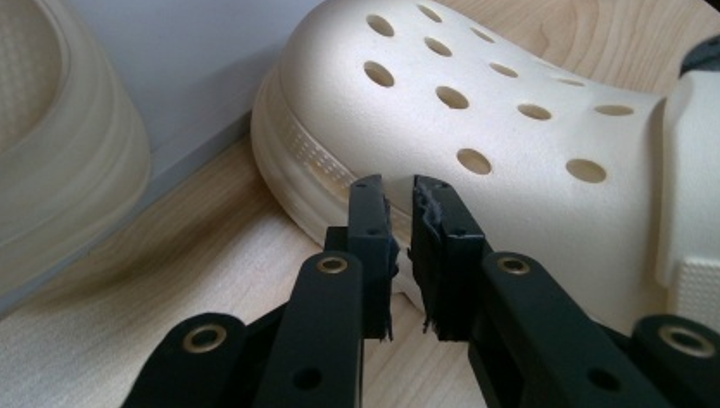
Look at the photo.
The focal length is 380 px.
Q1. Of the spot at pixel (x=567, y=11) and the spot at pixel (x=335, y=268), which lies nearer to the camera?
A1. the spot at pixel (x=335, y=268)

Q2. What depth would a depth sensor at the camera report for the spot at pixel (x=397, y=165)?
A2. 9.2 cm

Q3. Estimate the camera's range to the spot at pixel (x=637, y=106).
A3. 10.2 cm

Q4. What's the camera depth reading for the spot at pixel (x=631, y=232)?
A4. 9.7 cm

